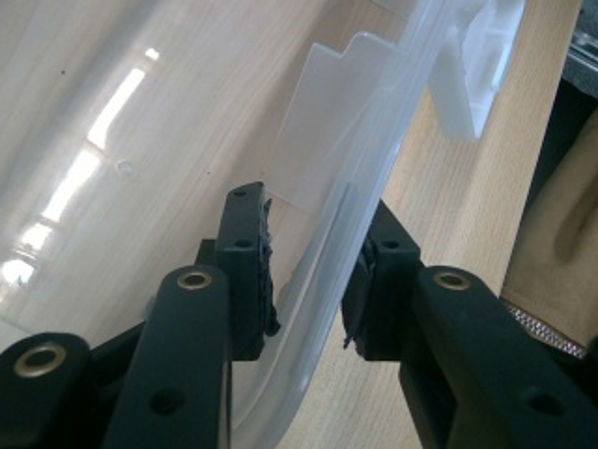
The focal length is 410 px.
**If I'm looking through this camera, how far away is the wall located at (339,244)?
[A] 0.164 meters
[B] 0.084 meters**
B

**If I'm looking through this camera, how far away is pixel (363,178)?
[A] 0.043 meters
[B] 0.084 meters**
B

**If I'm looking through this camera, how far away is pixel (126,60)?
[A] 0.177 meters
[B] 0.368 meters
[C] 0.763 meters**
A

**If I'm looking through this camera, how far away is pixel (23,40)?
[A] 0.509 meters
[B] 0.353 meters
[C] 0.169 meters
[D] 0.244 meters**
C

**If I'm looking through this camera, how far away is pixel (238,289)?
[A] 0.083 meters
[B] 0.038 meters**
A

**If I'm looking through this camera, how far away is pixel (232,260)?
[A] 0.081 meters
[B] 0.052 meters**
A

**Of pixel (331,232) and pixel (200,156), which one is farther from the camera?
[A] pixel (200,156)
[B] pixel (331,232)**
A

